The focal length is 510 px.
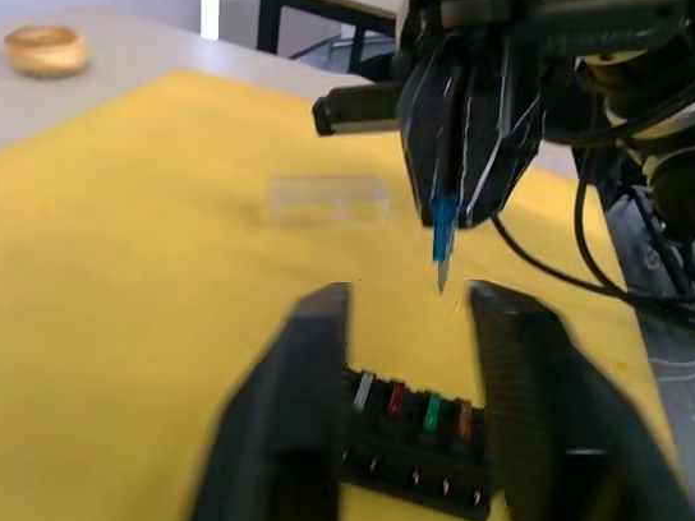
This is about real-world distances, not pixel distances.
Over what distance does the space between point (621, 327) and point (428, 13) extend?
29.3 centimetres

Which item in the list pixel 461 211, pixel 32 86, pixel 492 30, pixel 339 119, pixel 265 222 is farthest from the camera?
pixel 32 86

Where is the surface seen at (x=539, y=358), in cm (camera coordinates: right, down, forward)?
(2.7, 1.4, 7.1)

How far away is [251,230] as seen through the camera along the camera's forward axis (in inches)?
14.28

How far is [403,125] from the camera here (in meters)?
0.122

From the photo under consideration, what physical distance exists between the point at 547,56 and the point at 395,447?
0.559 ft

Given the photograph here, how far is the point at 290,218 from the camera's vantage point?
38.3 cm

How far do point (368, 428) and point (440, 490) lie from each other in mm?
41

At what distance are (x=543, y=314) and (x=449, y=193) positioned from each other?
0.035m

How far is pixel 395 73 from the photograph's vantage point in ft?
0.525

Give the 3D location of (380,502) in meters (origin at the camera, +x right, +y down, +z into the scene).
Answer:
(0.015, 0.109, 0.228)

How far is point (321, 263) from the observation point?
1.142 feet

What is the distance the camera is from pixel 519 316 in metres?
0.078

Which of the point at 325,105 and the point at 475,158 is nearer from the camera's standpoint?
the point at 475,158

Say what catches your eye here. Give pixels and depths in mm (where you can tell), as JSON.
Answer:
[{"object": "tan ring", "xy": [46, 47]}, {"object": "yellow mat", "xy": [119, 275]}, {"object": "teal fuse", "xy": [443, 227], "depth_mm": 103}, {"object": "table", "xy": [132, 42]}, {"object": "clear cover", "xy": [327, 197]}, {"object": "fuse box", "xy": [420, 447], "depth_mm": 228}]

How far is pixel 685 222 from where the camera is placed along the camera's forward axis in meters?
0.273

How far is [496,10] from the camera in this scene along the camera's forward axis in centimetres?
14.2
